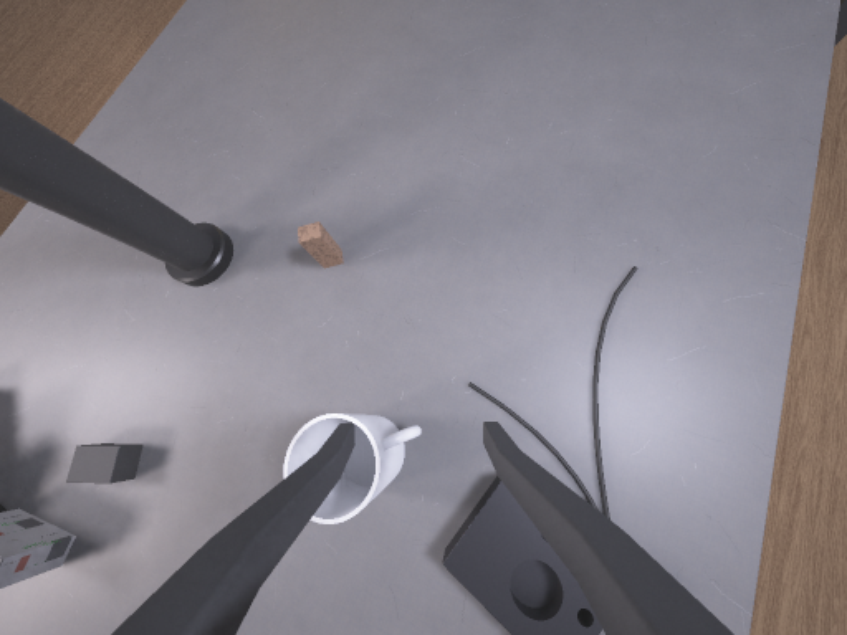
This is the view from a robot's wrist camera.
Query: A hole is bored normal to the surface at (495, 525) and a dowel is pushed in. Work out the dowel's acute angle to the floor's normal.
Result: Around 0°
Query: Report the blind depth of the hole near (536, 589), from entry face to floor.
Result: Around 0.02m
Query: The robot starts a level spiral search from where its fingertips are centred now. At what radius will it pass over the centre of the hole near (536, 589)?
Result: Around 0.15m
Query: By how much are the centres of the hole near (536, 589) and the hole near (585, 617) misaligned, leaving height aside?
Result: Around 0.04m
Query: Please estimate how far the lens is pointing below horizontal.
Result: Around 71°
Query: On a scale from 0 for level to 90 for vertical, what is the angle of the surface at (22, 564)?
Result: Around 90°
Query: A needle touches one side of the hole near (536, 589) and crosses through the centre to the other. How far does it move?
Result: Around 0.04m
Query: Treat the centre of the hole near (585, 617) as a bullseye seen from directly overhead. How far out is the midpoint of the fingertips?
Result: Around 0.18m
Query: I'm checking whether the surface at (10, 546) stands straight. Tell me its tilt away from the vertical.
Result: Around 1°
